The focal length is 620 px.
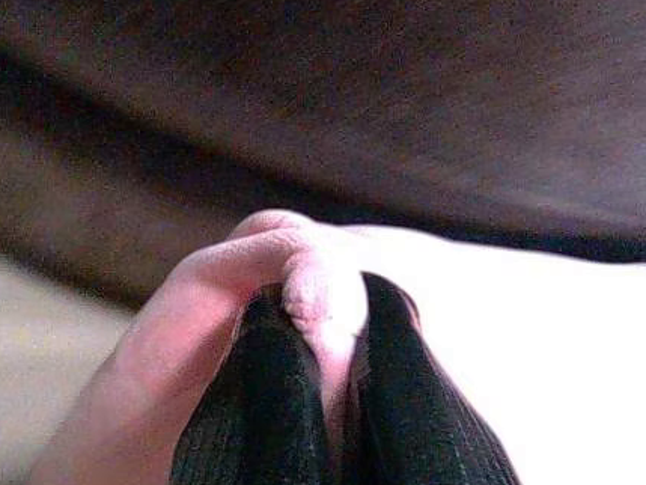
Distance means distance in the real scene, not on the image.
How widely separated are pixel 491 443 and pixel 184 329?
51mm

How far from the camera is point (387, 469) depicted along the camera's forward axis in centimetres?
6.3

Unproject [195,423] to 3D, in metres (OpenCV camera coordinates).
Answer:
(-0.014, 0.020, 0.068)

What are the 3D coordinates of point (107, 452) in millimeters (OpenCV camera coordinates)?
(-39, 38, 107)

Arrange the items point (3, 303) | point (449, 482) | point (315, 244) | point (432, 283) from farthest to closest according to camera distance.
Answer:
1. point (3, 303)
2. point (432, 283)
3. point (315, 244)
4. point (449, 482)

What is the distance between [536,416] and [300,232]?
0.059m

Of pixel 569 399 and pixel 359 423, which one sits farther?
pixel 569 399

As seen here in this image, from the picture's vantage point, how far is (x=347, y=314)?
0.079 metres

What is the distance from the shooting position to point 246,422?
0.209 ft

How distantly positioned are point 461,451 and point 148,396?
58 millimetres

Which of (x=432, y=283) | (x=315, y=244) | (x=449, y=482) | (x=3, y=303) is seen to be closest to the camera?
(x=449, y=482)

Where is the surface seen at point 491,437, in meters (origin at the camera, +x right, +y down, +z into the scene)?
(0.018, 0.021, 0.069)

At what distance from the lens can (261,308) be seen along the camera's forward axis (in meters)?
0.082

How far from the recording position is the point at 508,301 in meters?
0.126

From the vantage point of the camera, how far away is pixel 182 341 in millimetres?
98

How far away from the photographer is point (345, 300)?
80 millimetres

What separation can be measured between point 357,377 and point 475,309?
5.2 cm

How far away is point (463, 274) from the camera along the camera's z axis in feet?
0.399

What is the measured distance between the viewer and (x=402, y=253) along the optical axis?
0.115 metres

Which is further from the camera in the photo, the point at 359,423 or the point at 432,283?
the point at 432,283

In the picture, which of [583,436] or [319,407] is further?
[583,436]

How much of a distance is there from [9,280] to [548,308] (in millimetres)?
292

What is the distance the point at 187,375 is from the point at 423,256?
0.050 meters
